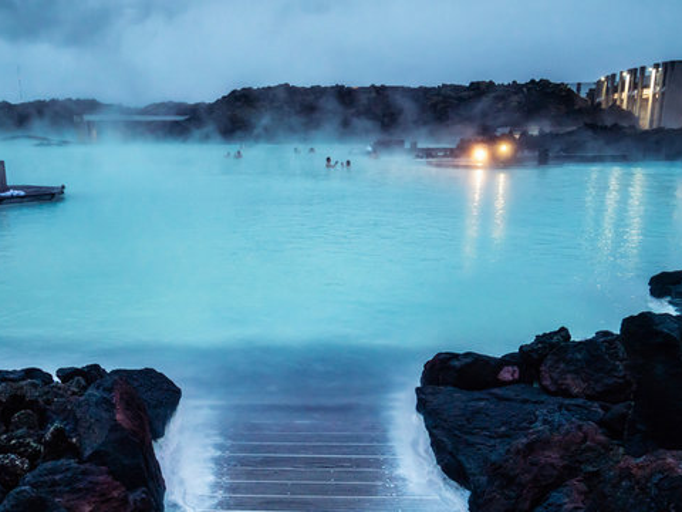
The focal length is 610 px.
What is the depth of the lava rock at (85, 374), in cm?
396.1
